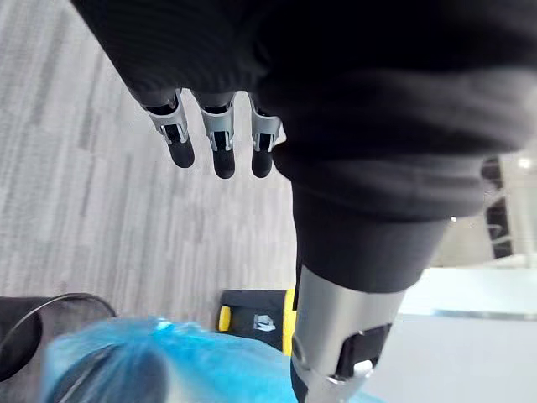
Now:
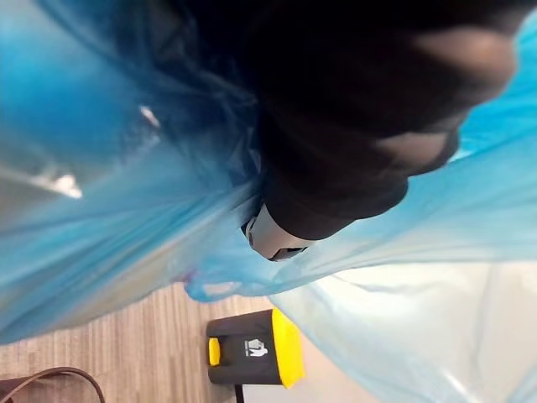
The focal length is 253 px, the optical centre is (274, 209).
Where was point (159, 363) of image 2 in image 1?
[175, 316]
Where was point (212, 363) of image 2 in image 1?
[221, 328]
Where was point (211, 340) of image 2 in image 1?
[223, 308]
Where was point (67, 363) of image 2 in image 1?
[98, 300]
